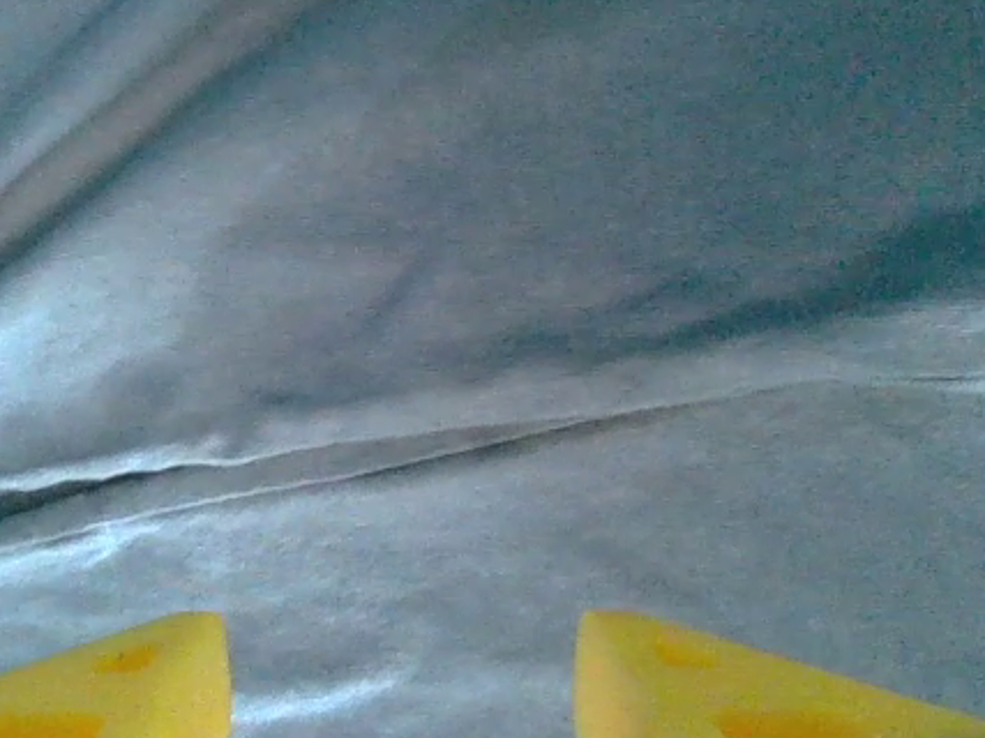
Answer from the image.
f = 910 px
hand-cam up/down offset from the tool axis to the grey t-shirt at (453, 220): up 1.5 cm
sideways move to the grey t-shirt at (453, 220): right 1.1 cm
the grey t-shirt at (453, 220) depth along approach from the jaw tips: 9.0 cm
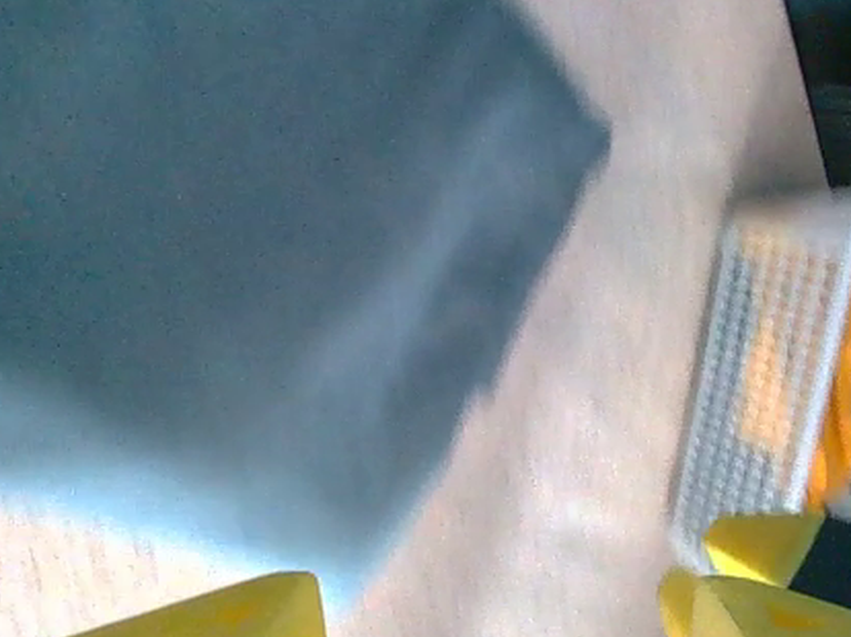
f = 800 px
hand-cam up/down offset from the tool axis to the grey t-shirt at (190, 177): up 0.5 cm
sideways move to the grey t-shirt at (190, 177): left 9.2 cm
the grey t-shirt at (190, 177) depth along approach from the jaw tips: 15.5 cm
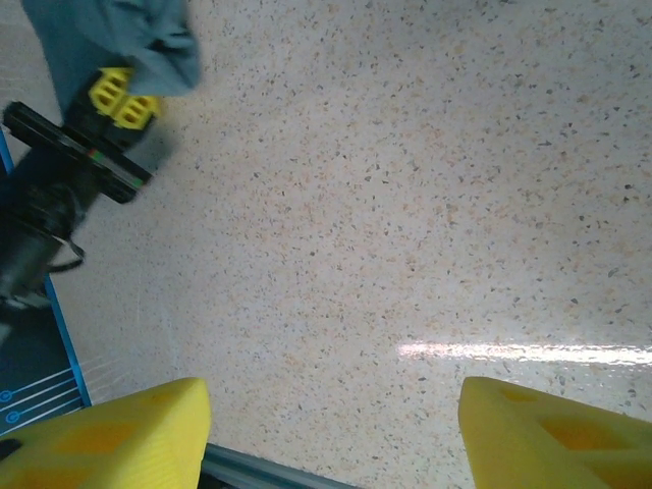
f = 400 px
hand-cam up/down offset from the tool axis to the hanging grey cloth at (113, 37): up 8.4 cm
sideways move to the hanging grey cloth at (113, 37): left 17.2 cm
the hanging grey cloth at (113, 37) depth along approach from the jaw tips: 28.6 cm
